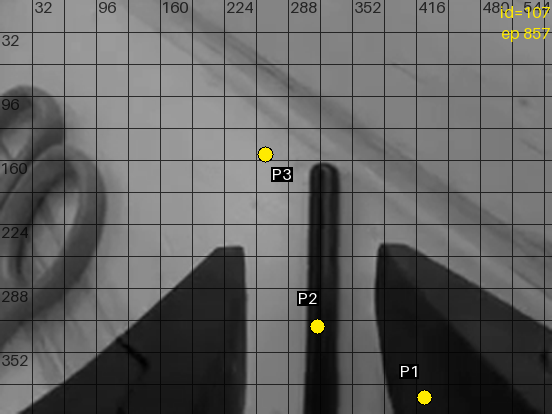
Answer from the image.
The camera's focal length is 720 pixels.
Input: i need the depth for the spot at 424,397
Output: The camera is 9.4 cm from the spot at 424,397.
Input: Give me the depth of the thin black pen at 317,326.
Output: 12.3 cm.
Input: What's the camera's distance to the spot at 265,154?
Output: Depth: 14.0 cm.
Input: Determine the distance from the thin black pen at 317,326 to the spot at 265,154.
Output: My estimate is 3.5 cm.
